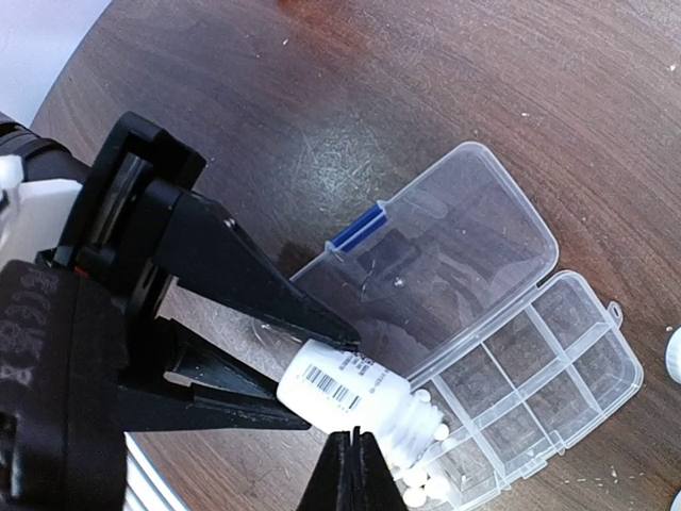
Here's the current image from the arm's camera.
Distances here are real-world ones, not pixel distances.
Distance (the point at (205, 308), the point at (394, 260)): 4 inches
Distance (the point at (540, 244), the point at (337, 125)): 5 inches
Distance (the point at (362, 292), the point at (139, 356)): 4 inches
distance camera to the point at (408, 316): 6 inches
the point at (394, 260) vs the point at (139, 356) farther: The point at (394, 260)
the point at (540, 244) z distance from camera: 6 inches
